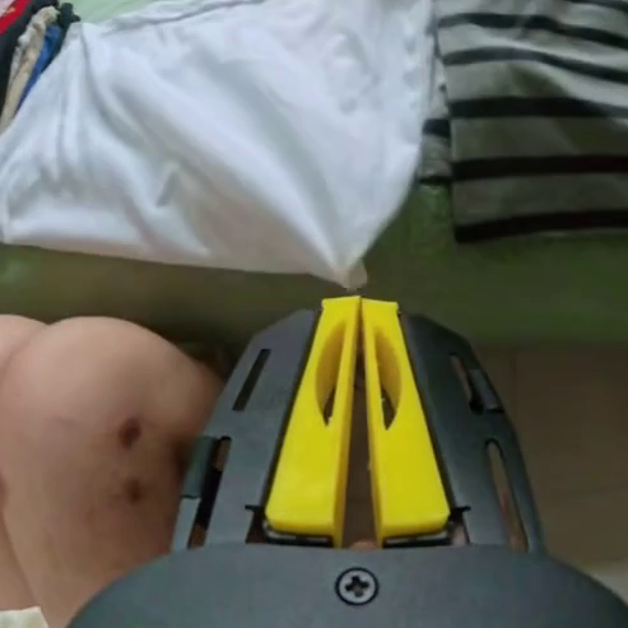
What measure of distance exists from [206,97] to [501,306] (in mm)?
293

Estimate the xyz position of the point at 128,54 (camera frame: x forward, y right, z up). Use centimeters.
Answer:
(35.3, -24.8, 32.2)

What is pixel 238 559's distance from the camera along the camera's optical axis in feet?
0.160

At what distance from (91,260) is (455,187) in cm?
30.9

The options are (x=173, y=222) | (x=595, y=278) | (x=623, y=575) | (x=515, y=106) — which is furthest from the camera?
(x=623, y=575)

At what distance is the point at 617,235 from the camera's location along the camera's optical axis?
0.556ft

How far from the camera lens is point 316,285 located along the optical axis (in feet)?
0.808

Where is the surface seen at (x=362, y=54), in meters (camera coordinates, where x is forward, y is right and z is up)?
(0.239, 0.032, 0.207)

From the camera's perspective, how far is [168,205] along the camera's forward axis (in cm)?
26.0

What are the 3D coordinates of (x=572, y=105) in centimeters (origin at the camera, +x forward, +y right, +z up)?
(14.7, 14.2, 12.2)

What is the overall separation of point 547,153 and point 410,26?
0.530 ft

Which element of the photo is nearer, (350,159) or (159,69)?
(350,159)

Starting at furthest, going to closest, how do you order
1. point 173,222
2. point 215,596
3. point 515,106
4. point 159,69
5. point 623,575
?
1. point 623,575
2. point 159,69
3. point 173,222
4. point 515,106
5. point 215,596

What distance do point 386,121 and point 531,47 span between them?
10.6 centimetres

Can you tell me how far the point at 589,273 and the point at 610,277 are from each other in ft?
0.058

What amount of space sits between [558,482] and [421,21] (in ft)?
2.385

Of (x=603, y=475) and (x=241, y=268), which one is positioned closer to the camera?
(x=241, y=268)

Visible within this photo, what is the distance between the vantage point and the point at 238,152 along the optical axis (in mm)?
243

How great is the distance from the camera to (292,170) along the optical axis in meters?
0.228

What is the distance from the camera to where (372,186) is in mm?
203

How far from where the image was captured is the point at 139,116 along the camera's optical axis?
0.302m

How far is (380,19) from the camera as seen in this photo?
0.809 ft

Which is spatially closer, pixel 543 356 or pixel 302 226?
pixel 302 226
